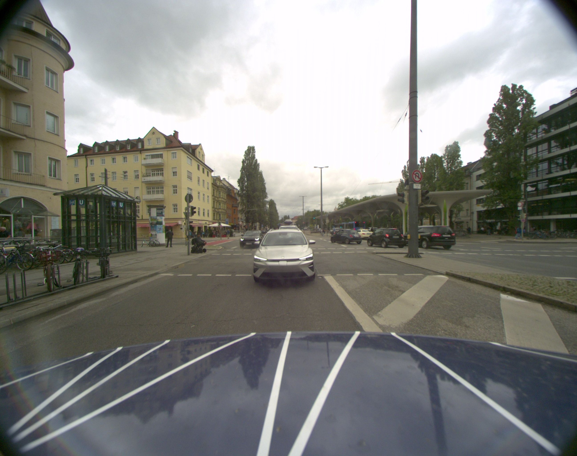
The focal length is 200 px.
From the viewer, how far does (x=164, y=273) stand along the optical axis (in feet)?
26.7

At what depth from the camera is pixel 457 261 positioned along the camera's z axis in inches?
366

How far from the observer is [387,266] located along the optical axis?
8.23 meters

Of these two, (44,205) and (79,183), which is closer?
(44,205)

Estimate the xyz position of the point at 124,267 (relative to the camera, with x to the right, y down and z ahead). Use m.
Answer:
(-7.67, 1.71, 9.42)

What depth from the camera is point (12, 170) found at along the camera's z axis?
14.8 meters

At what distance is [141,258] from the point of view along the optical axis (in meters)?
11.8

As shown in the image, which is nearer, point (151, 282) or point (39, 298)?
point (39, 298)

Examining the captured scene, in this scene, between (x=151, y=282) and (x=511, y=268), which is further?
(x=511, y=268)

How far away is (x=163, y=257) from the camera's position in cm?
1234

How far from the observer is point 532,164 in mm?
35163

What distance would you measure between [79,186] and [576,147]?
297 ft

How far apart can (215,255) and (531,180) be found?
5717 cm

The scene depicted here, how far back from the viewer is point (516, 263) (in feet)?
29.8

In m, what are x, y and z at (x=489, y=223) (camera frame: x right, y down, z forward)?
(48.97, -1.68, 49.58)

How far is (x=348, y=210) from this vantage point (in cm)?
5611

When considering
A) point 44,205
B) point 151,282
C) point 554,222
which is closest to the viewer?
point 151,282

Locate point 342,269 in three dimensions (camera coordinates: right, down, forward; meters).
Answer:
(2.07, 1.54, 7.92)

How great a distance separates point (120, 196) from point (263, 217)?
66.5m

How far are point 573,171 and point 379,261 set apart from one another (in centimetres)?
4737

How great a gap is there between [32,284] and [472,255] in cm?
1934

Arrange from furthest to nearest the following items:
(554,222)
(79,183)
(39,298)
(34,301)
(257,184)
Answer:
(257,184)
(79,183)
(554,222)
(39,298)
(34,301)

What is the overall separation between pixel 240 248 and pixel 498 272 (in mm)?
16424
